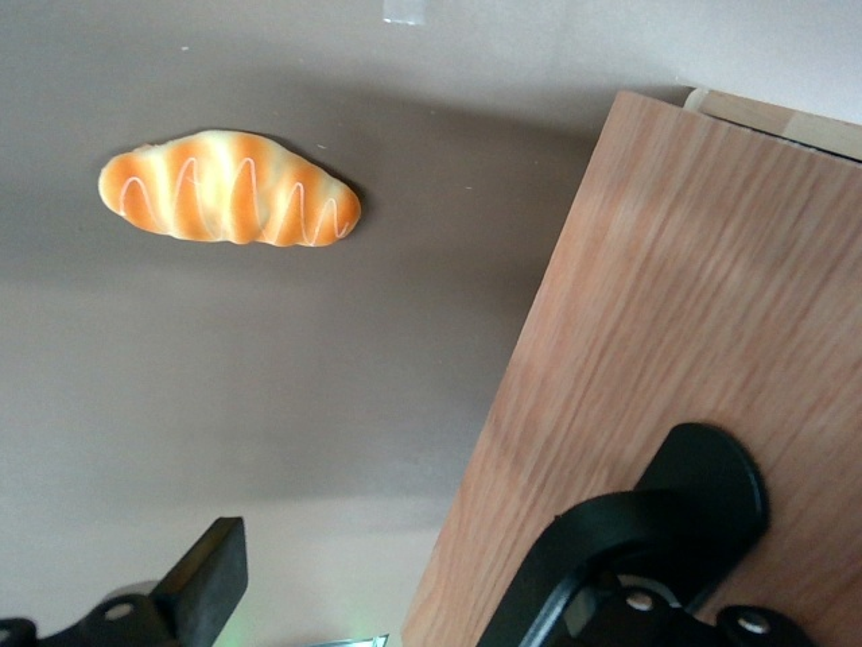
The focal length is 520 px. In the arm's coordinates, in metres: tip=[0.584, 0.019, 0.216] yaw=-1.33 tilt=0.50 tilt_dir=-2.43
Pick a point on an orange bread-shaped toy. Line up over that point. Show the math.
Orange bread-shaped toy: at (210, 185)
Spot straight below the gripper: (336, 242)
Gap right in the image ~ -0.061 m
Gap up in the image ~ 0.046 m
Image right, in the arm's axes = (cos(yaw), sin(yaw)) = (cos(-1.33), sin(-1.33)) = (0.238, -0.971)
Image up, in the arm's axes = (-sin(yaw), cos(yaw)) = (0.971, 0.238)
Move = gap right * image right + gap up * image up = -0.061 * (0.238, -0.971) + 0.046 * (0.971, 0.238) = (0.030, 0.070) m
New position = tip + move = (0.584, 0.019) + (0.030, 0.070) = (0.614, 0.089) m
Length of the move = sqrt(0.030**2 + 0.070**2) = 0.076 m
Lined up before moving (within 0.02 m)? 0.076 >= 0.02, so no
